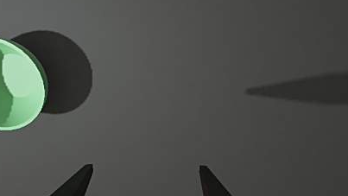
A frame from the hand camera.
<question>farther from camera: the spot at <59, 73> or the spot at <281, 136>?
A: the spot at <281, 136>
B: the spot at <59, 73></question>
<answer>A</answer>
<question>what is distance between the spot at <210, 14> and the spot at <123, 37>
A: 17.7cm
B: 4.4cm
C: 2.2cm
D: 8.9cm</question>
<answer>D</answer>
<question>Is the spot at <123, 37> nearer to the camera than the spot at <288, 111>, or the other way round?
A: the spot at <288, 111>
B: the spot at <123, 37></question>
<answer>B</answer>
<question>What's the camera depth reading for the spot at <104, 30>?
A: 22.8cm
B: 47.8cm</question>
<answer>A</answer>
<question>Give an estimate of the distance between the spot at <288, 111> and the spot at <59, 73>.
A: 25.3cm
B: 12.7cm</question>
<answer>A</answer>
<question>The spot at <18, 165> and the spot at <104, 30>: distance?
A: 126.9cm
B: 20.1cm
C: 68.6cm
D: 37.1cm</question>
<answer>B</answer>
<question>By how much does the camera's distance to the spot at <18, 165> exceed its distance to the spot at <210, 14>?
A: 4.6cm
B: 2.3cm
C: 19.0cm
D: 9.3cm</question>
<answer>A</answer>
